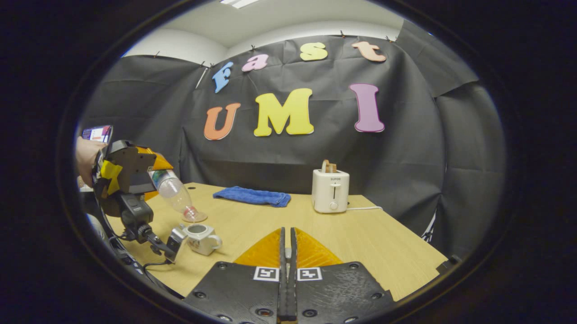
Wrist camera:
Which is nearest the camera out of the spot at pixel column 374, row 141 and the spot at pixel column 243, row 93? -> The spot at pixel column 374, row 141.
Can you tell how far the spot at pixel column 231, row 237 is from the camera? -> 28.6 cm.
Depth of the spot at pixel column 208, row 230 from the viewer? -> 21.5 cm.
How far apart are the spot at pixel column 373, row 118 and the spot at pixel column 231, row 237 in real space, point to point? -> 72.9 cm.
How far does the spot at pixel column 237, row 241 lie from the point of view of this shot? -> 27.4 cm.
